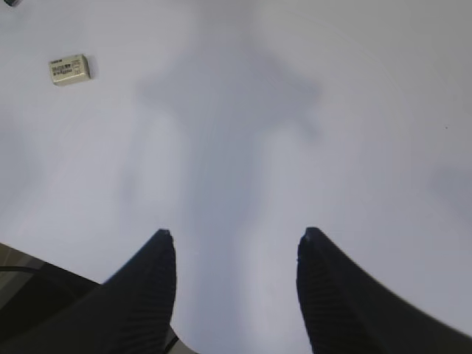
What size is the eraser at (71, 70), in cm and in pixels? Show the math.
Actual span ≈ 3.7 cm
Opposite edges: (49, 75), (89, 66)
Span in pixels = √((89 − 49)² + (75 − 66)²) = 41 px
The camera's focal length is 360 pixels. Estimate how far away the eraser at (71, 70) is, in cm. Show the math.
Distance from the camera = focal length × actual span / span in pixels = 360 × 3.7 / 41 = 32.5 cm
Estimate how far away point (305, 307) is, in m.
0.108
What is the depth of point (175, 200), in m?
0.343
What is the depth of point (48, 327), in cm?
6.7
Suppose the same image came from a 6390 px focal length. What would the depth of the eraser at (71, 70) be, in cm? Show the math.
Distance from the camera = focal length × actual span / span in pixels = 6390 × 3.7 / 41 = 576.7 cm
